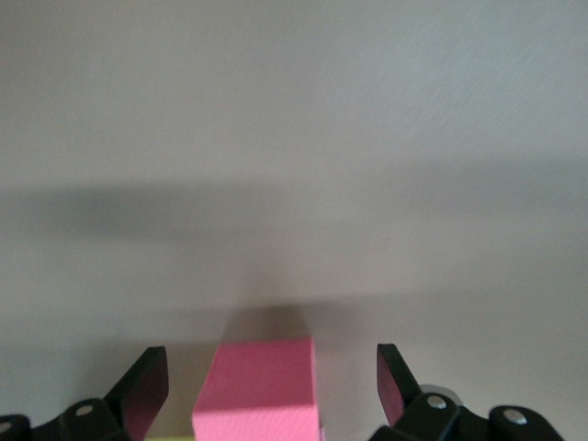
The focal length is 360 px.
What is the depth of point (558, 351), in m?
0.221
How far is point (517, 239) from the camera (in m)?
0.204
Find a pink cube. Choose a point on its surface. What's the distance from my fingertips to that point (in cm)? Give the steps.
Where the fingertips would meet: at (272, 351), depth ≈ 16.4 cm
Pink cube: at (259, 389), depth ≈ 16.7 cm
Forward = object depth - fingertip depth = 16.7 - 16.4 = 0.3 cm
Right of the fingertips ≈ -0.6 cm
Down from the fingertips ≈ 1.9 cm
Total distance = sqrt(forward^2 + right^2 + down^2) = sqrt(0.3^2 + (-0.6)^2 + 1.9^2) = 2.0 cm
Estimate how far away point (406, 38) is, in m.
0.180
